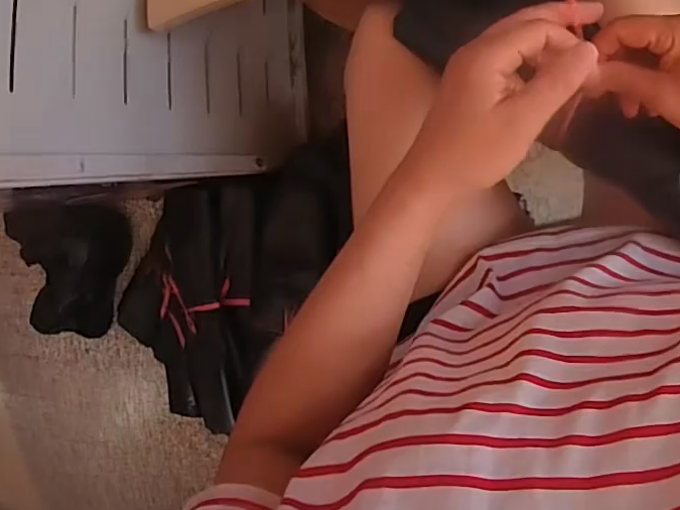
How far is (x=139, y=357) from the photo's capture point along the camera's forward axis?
1.262 meters

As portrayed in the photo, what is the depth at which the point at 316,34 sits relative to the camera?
103.0 centimetres

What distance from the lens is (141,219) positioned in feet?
3.880

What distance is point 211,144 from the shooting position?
75.5 cm

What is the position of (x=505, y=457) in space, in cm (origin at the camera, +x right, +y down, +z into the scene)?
(6.0, 8.0, 23.1)

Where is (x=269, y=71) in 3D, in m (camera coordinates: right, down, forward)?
(-0.118, -0.264, 0.912)

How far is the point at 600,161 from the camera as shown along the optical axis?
15.10 inches

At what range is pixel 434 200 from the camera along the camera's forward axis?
0.337m

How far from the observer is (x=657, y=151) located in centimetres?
36.0

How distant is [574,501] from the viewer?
20.3cm

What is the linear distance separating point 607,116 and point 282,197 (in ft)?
1.823

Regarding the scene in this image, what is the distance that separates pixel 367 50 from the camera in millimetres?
480

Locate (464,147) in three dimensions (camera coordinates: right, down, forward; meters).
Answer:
(0.066, -0.057, 0.323)
